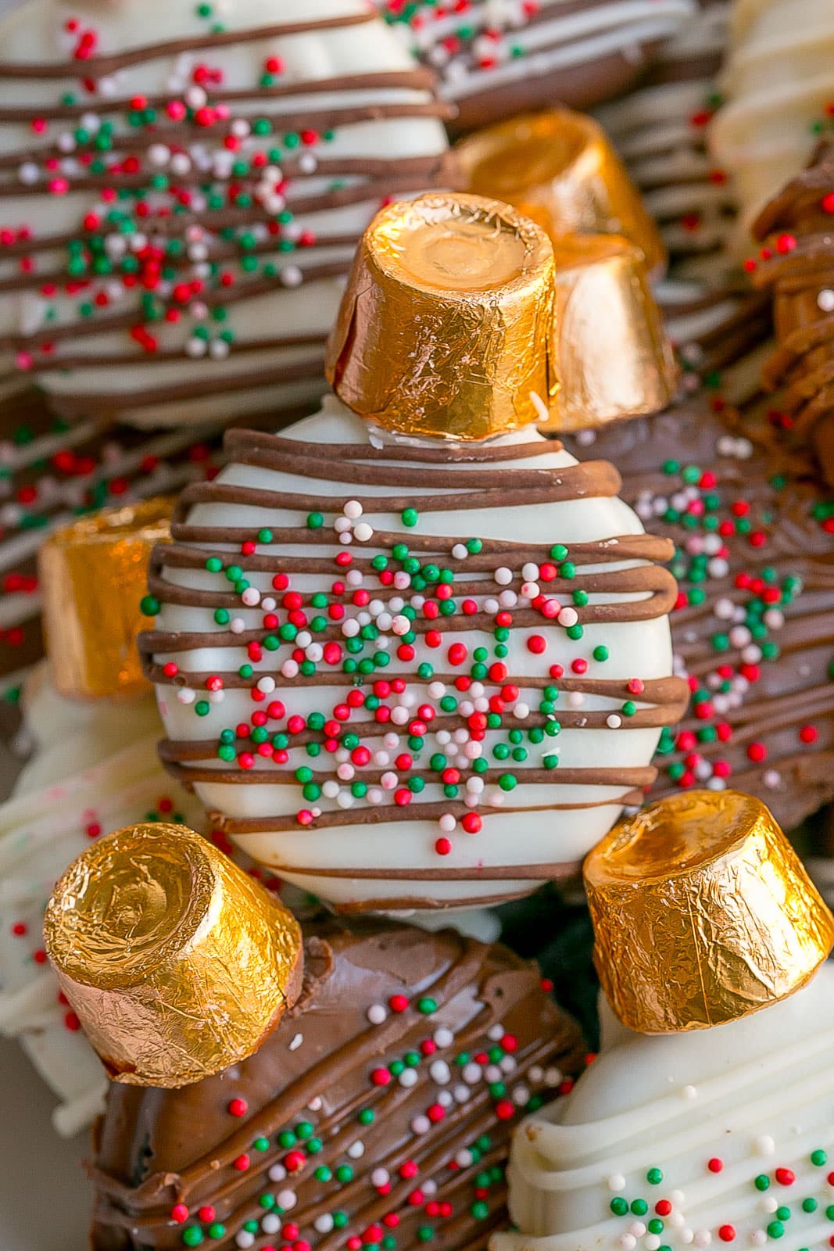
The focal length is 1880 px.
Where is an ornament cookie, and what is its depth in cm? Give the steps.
Pixel: (415, 600)
Endpoints: (390, 906), (456, 200)
Size in the image = sqrt((456 - 390)**2 + (906 - 200)**2) = 709 px
Physical size ~ 6.4 cm
Depth = focal length * physical size / size in the image = 1880 * 6.4 / 709 = 17.0 cm
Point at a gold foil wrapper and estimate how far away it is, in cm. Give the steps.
Pixel: (169, 954)
Endpoints: (91, 846), (244, 1056)
Size in the image = sqrt((244 - 91)**2 + (1056 - 846)**2) = 260 px
Physical size ~ 2.2 cm
Depth = focal length * physical size / size in the image = 1880 * 2.2 / 260 = 15.9 cm
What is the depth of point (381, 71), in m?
0.191
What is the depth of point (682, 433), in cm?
19.3
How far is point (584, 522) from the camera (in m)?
0.172
